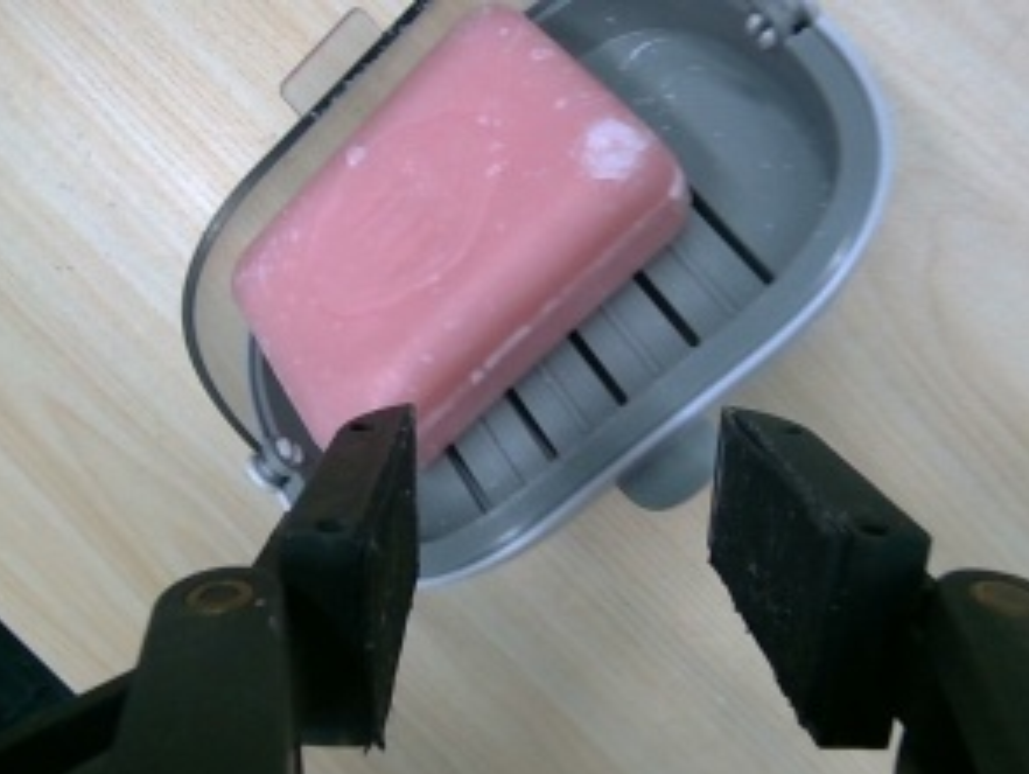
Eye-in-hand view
1. What's the physical length of the pink soap @ column 495, row 201?
approx. 8.8 cm
2. Does the width of the pink soap @ column 495, row 201 exceed 13 cm?
no
3. camera to the grey soap dish @ column 764, row 113 distance pls
approx. 16.3 cm
